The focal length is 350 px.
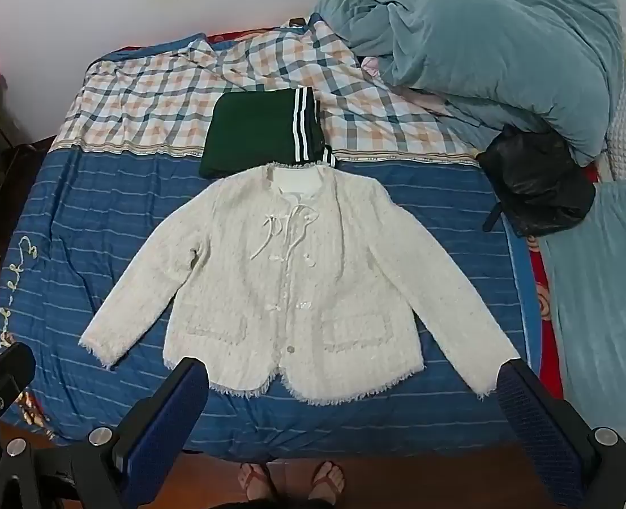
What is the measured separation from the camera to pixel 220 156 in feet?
3.360

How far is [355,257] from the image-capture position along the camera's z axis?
35.55 inches

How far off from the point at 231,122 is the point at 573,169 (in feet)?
3.730

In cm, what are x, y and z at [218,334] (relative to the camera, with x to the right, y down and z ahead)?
(-23.5, 19.2, 82.1)

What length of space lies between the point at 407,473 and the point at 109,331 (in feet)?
3.728

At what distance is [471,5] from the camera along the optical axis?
0.781m

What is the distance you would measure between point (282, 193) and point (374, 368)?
545 millimetres

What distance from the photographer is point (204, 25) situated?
4.754ft

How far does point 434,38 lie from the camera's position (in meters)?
0.865

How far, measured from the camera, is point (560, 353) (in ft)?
2.437

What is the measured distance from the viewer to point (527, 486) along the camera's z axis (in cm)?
100.7

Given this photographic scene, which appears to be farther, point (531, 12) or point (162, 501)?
point (162, 501)

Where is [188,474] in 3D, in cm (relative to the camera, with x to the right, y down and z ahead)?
(-53.3, 87.5, 115.0)

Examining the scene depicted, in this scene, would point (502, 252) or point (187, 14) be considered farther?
point (187, 14)

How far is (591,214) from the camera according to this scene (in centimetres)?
85.5

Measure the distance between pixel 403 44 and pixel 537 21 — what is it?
461 mm

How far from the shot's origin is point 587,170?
99.9 centimetres

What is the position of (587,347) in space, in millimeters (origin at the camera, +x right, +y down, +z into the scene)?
(731, 251, 702)

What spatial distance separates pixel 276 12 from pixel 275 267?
1324 mm

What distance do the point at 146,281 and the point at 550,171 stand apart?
125.2 cm

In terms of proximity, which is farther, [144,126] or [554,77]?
[144,126]
